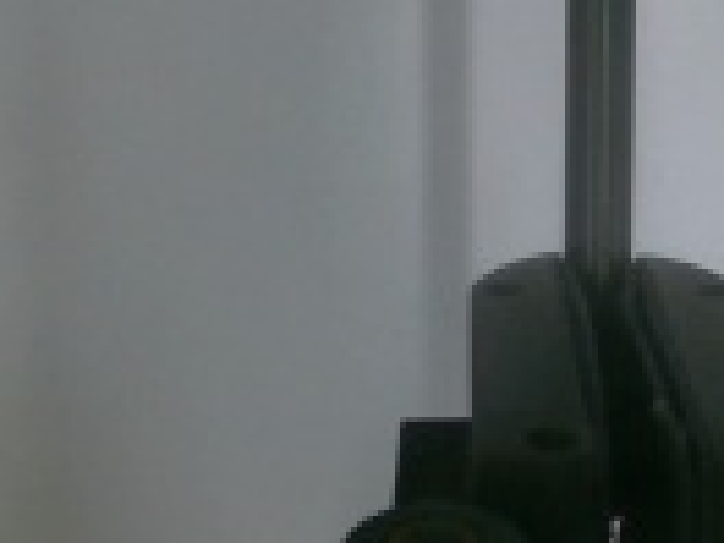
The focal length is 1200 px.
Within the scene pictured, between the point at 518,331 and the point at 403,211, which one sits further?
the point at 403,211

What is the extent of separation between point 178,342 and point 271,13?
47 mm

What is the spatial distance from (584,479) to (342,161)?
9.6 cm

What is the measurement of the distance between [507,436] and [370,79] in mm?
95

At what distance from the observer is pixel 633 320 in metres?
0.095

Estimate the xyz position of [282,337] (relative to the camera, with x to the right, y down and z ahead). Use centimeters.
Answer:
(-1.1, 0.9, 16.8)

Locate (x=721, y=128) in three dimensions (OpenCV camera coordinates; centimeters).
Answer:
(4.9, -1.9, 15.8)

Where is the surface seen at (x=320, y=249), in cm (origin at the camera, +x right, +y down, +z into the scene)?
(-0.5, -0.3, 16.7)

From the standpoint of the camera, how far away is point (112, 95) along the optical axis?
169mm

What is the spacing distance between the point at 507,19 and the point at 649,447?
9.1 centimetres

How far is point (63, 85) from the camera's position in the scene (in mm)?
170

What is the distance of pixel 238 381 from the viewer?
0.556ft

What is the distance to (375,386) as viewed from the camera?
16.7 cm

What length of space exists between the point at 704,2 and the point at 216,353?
0.083 meters

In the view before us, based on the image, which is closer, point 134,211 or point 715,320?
point 715,320

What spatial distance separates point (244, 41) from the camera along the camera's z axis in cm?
16.7

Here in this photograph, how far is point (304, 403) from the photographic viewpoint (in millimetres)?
168

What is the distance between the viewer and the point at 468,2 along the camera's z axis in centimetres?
16.2

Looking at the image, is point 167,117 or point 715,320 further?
point 167,117

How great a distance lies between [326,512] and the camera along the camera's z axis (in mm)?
169
